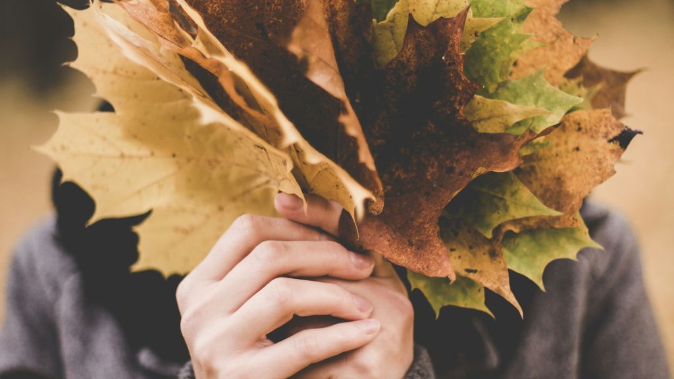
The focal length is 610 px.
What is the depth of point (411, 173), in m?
0.312
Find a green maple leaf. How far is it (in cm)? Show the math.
Position in the image: (496, 203)
Edge pixels: (447, 206), (559, 212)
Size in pixels = √((559 − 447)² + (212 − 206)²) = 112 px
True size ≈ 6.0 cm
Depth = focal length × true size / size in pixels = 610 × 6.0 / 112 = 32.7 cm
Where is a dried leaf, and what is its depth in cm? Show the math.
Position in the image: (425, 148)
Edge pixels: (409, 268), (445, 19)
Size in pixels = √((445 − 409)² + (268 − 19)²) = 252 px
True size ≈ 12.5 cm
Depth = focal length × true size / size in pixels = 610 × 12.5 / 252 = 30.3 cm
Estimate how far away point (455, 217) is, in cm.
33.5
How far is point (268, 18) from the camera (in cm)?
28.0
